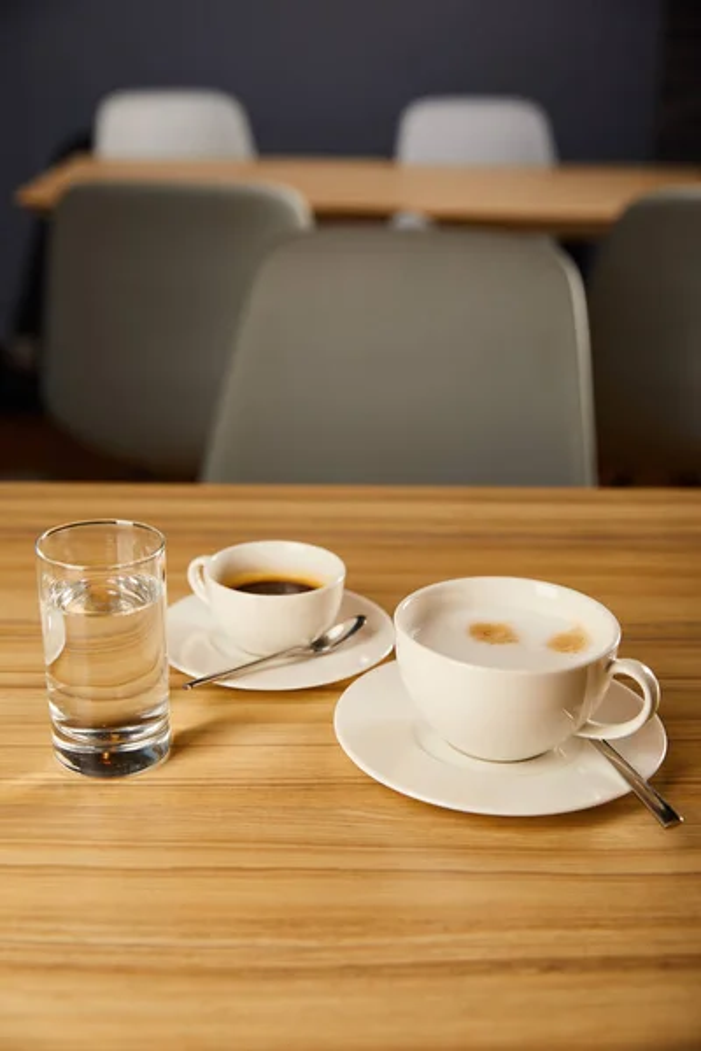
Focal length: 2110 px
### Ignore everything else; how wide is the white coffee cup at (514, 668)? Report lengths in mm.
91 mm

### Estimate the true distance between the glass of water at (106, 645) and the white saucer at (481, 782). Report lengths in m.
0.198 m

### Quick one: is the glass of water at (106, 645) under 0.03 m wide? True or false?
false

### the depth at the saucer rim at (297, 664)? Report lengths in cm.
116.7 cm

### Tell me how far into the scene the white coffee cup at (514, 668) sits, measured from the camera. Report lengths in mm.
1075 mm

